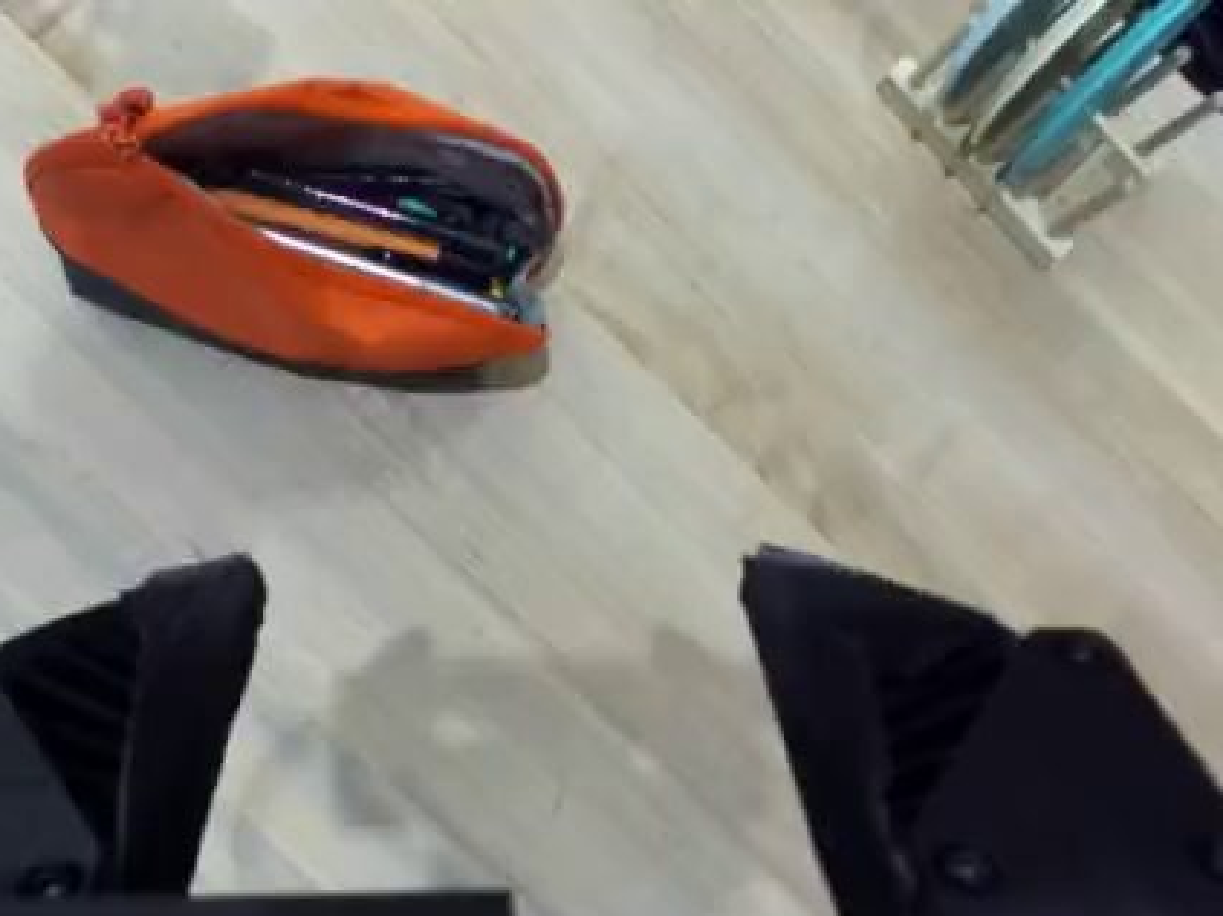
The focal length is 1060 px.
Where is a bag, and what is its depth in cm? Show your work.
Position in the image: (281, 247)
Opposite edges: (30, 195), (558, 255)
Size in the image = √((558 − 30)² + (255 − 195)²) = 531 px
Actual size ≈ 22.6 cm
Depth = focal length × actual size ÷ size in the image = 1060 × 22.6 ÷ 531 = 45.1 cm
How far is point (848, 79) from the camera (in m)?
0.54
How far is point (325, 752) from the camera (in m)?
0.49
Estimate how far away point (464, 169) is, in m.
0.44
